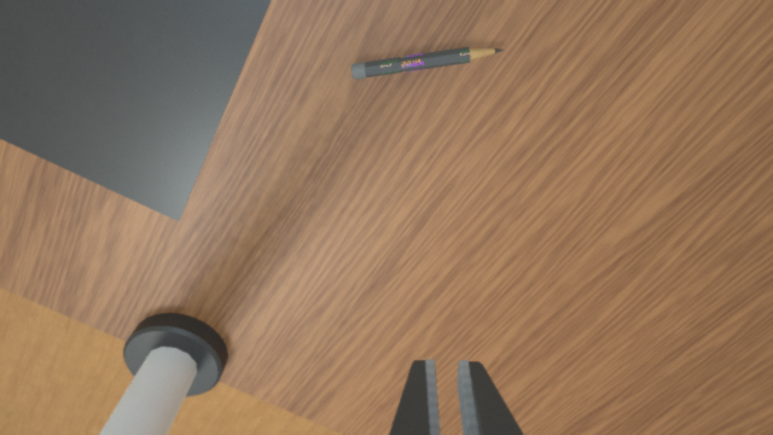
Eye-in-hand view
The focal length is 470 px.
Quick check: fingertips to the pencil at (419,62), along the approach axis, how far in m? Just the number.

0.244

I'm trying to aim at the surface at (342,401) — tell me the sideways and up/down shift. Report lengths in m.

left by 0.066 / down by 0.323

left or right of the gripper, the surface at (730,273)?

right

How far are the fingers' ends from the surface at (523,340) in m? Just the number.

0.359

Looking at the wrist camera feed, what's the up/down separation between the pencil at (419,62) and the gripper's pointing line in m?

up by 0.014

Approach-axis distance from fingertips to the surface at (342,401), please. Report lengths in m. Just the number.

0.248

